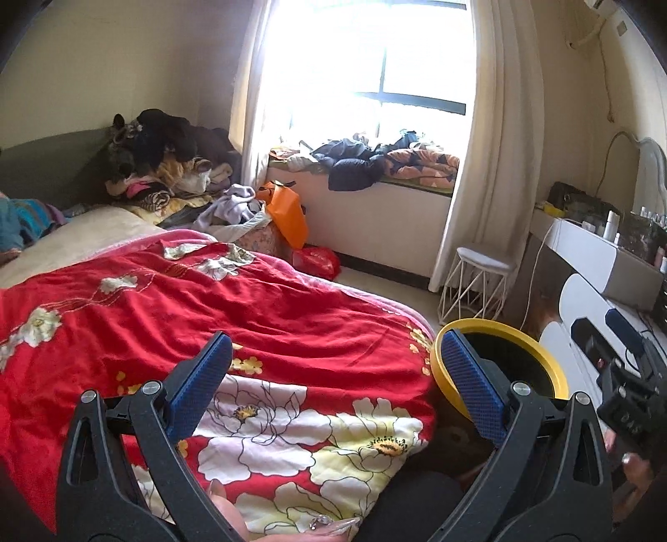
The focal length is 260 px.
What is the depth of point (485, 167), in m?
1.166
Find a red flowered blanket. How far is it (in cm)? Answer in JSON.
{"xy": [320, 409], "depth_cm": 26.4}
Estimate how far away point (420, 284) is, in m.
1.698
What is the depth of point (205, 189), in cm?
161.7
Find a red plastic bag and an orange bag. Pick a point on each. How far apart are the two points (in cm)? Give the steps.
Red plastic bag: pixel (320, 262), depth ~ 167.7 cm
Orange bag: pixel (283, 204), depth ~ 159.8 cm
Offset across the image ~ 44.2 cm
Depth offset = 167.7 - 159.8 = 7.9 cm
Straight-line distance = sqrt(offset across the image**2 + depth offset**2) = sqrt(44.2**2 + 7.9**2) = 44.9 cm
